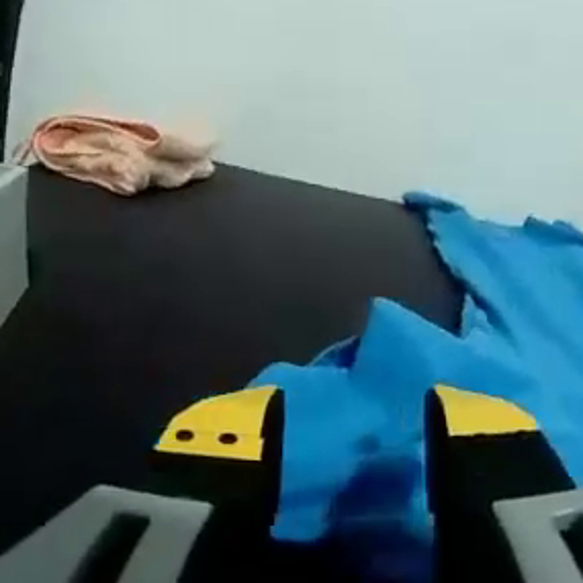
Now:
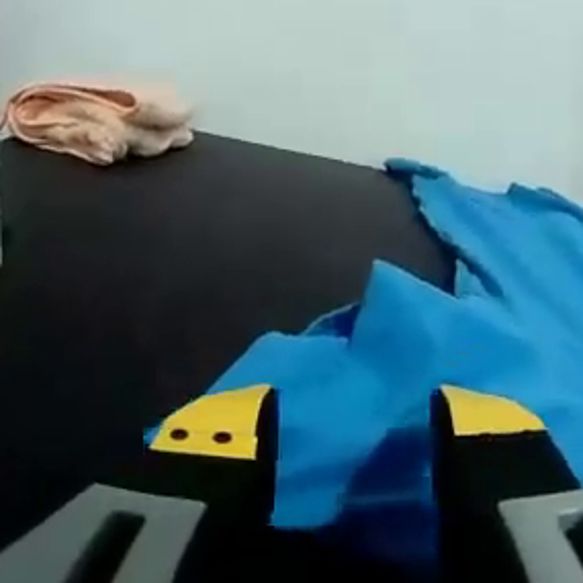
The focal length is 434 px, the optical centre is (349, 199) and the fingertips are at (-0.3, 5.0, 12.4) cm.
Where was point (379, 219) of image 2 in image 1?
[393, 253]
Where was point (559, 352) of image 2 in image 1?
[563, 388]
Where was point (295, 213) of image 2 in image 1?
[310, 247]
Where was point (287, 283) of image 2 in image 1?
[299, 314]
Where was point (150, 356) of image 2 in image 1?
[164, 383]
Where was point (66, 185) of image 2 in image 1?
[90, 214]
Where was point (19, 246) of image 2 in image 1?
[45, 273]
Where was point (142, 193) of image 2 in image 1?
[163, 224]
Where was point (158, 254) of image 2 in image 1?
[176, 285]
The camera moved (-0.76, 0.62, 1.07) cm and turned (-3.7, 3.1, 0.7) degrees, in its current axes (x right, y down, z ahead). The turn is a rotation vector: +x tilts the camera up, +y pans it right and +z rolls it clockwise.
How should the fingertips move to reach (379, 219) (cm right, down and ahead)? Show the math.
In image 1: (393, 253)
Lens distortion: small
Corrected for the turn = (393, 253) rotated by (3.7, -3.1, -0.7) degrees = (370, 224)
Parallax in x = 370 - 379 = -9 px, too small to triangulate
Depth by eye ≈ 38.8 cm
Right of the camera = (x - centre x) × depth / focal length = (379 - 349) × 38.8 / 434 = 2.7 cm
Down from the camera = (y - centre y) × depth / focal length = (219 - 199) × 38.8 / 434 = 1.8 cm
From the fingertips = (right, down, depth) - fingertips = (2.7, 1.8, 38.8) - (-0.3, 5.0, 12.4) = (3.0, -3.2, 26.4) cm
Would closing now pinch that exact spot? no
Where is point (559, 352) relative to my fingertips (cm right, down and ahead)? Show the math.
In image 1: (563, 388)
Lens distortion: too large to triangulate
Depth by eye ≈ 22.2 cm
Right of the camera ≈ 12.4 cm
Down from the camera ≈ 9.0 cm
From the fingertips = (right, down, depth) - fingertips = (12.4, 9.0, 22.2) - (-0.3, 5.0, 12.4) = (12.7, 4.0, 9.8) cm
Would closing now pinch that exact spot? no
